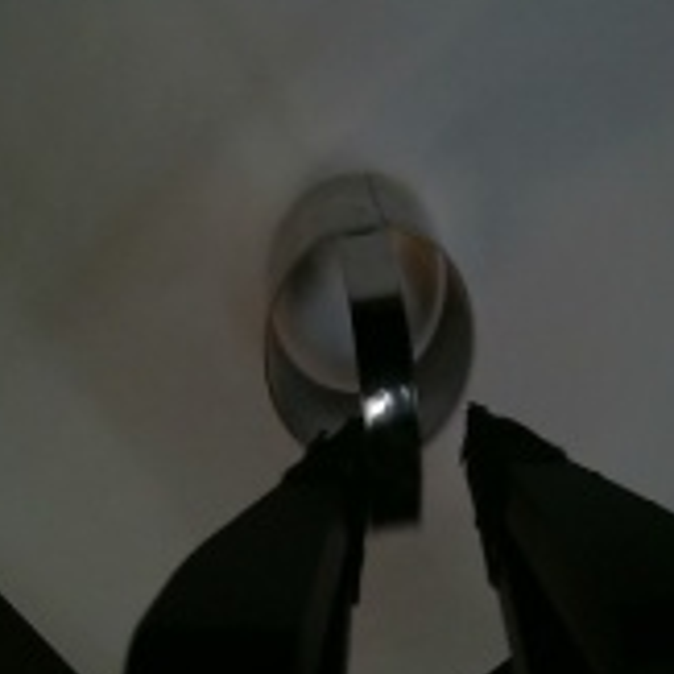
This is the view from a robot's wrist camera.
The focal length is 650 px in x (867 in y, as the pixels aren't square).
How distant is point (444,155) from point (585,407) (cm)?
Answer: It comes to 8.1 cm.
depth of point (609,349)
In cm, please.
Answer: Depth: 20.3 cm.
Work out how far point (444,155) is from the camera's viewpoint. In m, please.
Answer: The depth is 0.183 m.
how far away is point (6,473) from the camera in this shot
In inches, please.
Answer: Roughly 8.1 in from the viewpoint.
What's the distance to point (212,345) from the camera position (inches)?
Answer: Depth: 7.7 in.
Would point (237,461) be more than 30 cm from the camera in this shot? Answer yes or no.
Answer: no
